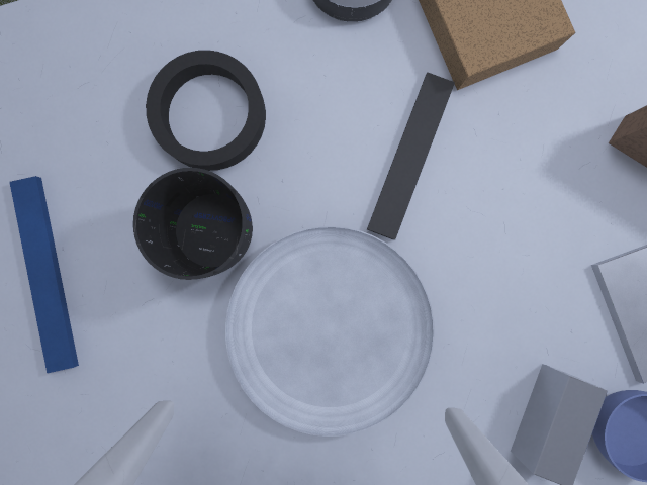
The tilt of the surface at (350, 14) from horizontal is 90 degrees.
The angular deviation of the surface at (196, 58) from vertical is 90 degrees.
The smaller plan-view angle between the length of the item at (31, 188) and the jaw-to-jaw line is 76 degrees.
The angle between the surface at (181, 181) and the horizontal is 87 degrees.
